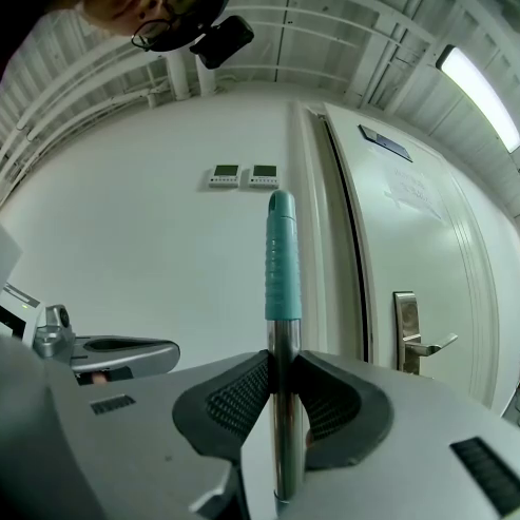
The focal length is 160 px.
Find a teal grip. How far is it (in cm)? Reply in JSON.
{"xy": [281, 265], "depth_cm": 10.7}
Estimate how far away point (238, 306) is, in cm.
32.7
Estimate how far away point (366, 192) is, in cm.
39.0
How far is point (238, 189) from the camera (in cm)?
40.7
